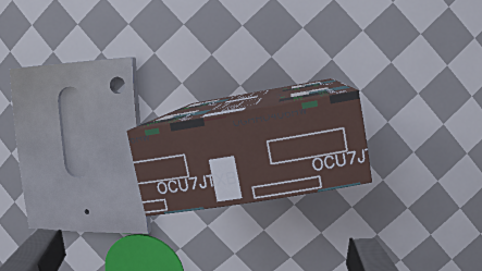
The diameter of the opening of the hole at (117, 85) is 1.8cm.
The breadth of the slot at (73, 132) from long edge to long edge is 3.1cm.
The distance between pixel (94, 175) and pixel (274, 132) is 27.9cm.
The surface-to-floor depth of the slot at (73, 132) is 0.5cm.
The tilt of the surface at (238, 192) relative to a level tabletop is 0 deg.
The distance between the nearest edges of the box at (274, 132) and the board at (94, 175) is 5.7cm.
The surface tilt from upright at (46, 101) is 90 deg.
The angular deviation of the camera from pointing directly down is 11 deg.
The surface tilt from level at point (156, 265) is 0 deg.
